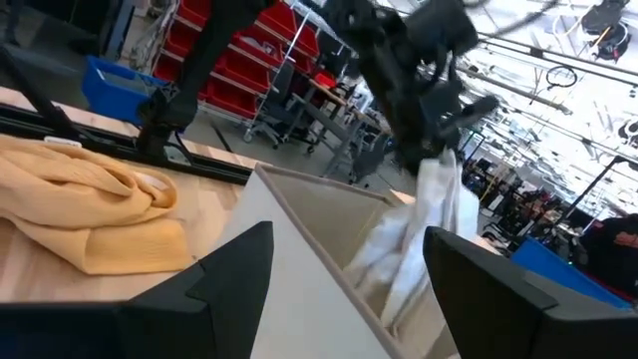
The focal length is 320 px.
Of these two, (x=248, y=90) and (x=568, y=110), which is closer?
(x=248, y=90)

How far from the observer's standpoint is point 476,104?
38.6cm

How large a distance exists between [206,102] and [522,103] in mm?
4417

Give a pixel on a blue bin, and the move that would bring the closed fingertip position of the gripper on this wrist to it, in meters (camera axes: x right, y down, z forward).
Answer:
(114, 81), offset (-1.265, -0.631, 1.846)

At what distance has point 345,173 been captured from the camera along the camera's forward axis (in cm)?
419.3

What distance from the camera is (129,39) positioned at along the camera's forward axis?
121.43 inches

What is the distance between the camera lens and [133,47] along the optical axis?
3132 mm

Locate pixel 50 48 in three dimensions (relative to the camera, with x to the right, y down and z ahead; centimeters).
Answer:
(-231.1, -114.3, 274.4)

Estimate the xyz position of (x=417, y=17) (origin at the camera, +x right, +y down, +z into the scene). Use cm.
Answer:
(11.3, -18.8, 36.8)

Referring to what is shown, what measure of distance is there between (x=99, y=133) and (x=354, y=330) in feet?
2.069

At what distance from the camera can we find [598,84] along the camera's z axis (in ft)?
13.683

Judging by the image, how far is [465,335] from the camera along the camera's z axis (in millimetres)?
81

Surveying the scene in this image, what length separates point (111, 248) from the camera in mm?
412

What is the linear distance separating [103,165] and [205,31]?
11.29 inches

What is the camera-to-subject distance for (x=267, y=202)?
379 mm

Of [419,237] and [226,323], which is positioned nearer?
[226,323]

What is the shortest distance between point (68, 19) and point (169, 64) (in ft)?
3.265

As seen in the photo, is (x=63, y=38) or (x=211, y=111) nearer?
(x=63, y=38)
